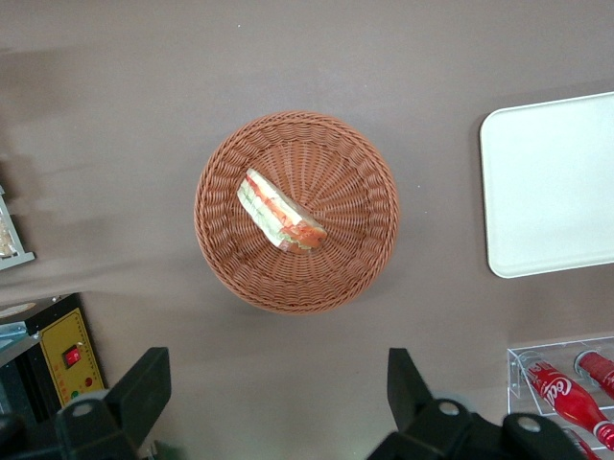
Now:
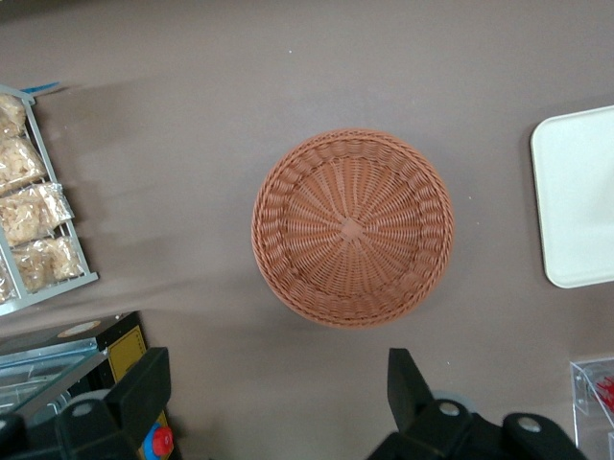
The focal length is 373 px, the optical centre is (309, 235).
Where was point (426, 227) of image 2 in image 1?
[373, 215]
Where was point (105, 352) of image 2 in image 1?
[36, 336]
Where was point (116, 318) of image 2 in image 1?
[53, 300]
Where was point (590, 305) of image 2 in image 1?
[528, 294]
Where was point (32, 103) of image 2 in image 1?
out of view
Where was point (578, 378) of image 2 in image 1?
[513, 363]
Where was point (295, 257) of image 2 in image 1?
[241, 241]
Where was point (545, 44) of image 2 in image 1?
[498, 33]
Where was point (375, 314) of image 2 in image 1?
[319, 301]
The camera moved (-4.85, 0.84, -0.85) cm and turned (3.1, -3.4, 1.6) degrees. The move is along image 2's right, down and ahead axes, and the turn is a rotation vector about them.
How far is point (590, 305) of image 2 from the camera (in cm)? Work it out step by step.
Match in image 1: (528, 294)
Lens distortion: small
Corrected for the turn = (528, 294) rotated by (-3.1, 3.4, -1.6) degrees = (563, 311)
Shift in x = 563 - 590 = -27 px
Pixels from centre = 563 - 309 = 254 px
Depth = (focal length * move right - pixels from centre * move ahead) / shift = (373 * (-4.85) - 254 * (-0.85)) / (-27) = (-1809.05 - (-215.9)) / (-27) = -1593.15 / (-27) = 59.0 cm
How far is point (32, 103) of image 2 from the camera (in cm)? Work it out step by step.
Match in image 1: out of view, so can't triangulate
Estimated depth ≈ 59.3 cm
